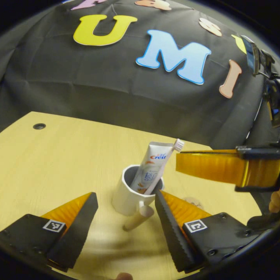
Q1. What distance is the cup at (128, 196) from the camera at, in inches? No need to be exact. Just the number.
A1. 8

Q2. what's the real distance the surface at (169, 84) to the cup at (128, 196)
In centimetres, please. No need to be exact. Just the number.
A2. 64

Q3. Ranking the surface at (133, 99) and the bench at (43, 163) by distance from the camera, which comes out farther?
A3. surface at (133, 99)

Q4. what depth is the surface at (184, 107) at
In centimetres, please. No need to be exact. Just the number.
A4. 68

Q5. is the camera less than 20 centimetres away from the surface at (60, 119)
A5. No

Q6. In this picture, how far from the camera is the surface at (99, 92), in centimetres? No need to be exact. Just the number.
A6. 58

